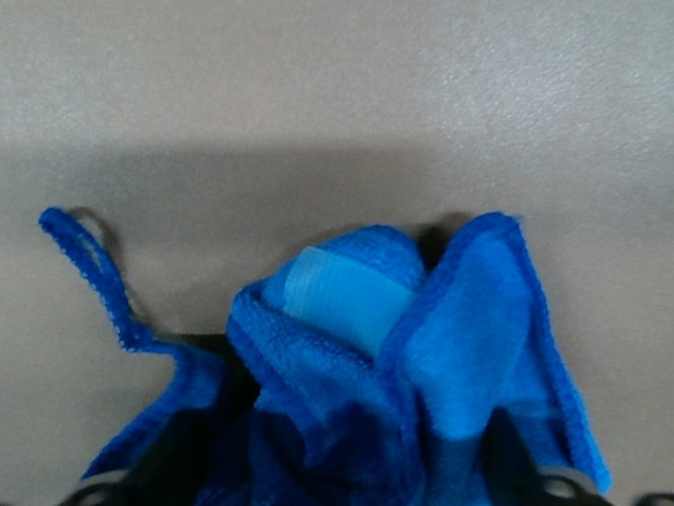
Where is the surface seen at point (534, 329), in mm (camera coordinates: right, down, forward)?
(52, 20, 134)

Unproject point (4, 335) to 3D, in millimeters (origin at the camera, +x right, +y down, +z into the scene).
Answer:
(-99, 25, 164)

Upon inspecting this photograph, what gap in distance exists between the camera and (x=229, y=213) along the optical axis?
0.490 feet

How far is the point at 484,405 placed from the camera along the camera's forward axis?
0.394 ft

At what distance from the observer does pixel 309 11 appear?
136 mm

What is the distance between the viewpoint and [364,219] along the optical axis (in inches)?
5.74

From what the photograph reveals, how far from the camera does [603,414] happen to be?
15.1 centimetres

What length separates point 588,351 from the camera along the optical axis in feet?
0.48

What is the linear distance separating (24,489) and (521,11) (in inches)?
8.11

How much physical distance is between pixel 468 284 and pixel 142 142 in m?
0.10

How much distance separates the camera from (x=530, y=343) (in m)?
0.13

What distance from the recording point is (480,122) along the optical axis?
137 mm

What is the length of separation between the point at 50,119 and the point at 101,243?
37mm

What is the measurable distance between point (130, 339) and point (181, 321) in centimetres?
1.5

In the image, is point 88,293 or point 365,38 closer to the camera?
point 365,38

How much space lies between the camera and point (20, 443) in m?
0.17

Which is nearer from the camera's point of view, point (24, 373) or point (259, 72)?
point (259, 72)

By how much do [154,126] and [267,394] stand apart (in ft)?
0.26

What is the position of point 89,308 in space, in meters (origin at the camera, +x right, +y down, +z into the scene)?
(-0.073, 0.016, 0.160)

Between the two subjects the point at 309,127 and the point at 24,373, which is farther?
the point at 24,373

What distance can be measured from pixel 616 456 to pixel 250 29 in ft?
0.54
